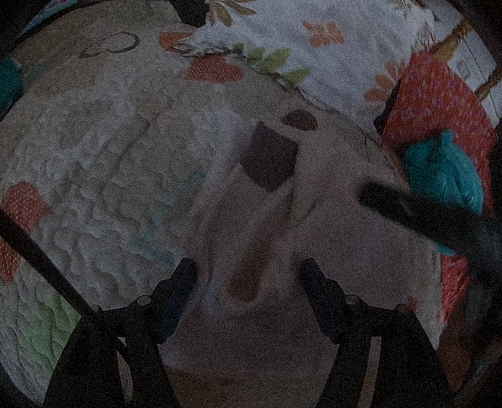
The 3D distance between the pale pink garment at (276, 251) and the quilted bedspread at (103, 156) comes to 165 millimeters.
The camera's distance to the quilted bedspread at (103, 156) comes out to 130 millimeters.
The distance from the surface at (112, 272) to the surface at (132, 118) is 143 millimeters.
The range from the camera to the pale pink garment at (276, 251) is 132 millimeters.
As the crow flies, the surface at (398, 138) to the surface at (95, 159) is 641 millimeters.
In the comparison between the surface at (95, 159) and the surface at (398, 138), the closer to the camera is the surface at (95, 159).
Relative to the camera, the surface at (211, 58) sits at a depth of 234 millimeters.
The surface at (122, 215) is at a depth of 126 millimeters.
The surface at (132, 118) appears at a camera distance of 151 millimeters.
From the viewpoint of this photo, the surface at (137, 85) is 167 millimeters away.
